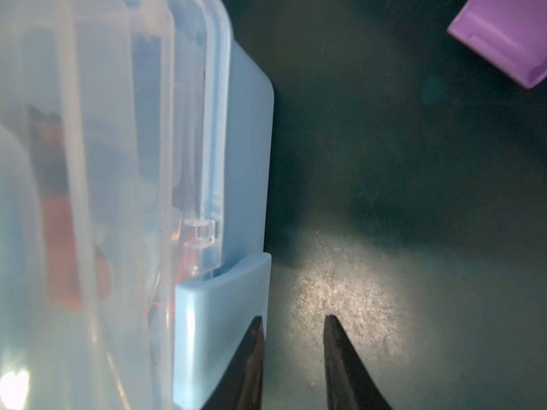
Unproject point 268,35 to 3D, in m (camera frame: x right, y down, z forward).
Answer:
(-0.003, -0.110, 0.159)

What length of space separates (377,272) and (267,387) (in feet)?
0.410

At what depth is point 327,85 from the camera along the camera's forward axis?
0.147m

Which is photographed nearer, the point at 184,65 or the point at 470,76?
the point at 184,65

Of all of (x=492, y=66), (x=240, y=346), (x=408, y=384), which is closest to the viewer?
(x=240, y=346)

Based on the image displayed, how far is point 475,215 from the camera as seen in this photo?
12.4 cm

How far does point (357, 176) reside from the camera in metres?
0.145

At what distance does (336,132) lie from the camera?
148 millimetres

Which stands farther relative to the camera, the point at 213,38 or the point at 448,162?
the point at 448,162

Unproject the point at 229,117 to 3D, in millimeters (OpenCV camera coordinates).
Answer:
(-17, -33, 92)

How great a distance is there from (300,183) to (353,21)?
0.099 meters

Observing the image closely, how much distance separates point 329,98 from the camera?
0.148 meters

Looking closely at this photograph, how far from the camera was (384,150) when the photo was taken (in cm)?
13.8

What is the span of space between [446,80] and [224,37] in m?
0.121

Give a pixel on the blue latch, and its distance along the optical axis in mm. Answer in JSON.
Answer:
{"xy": [217, 319], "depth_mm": 89}

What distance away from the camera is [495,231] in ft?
0.398

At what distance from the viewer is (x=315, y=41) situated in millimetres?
148

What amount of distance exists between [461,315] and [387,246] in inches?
2.15
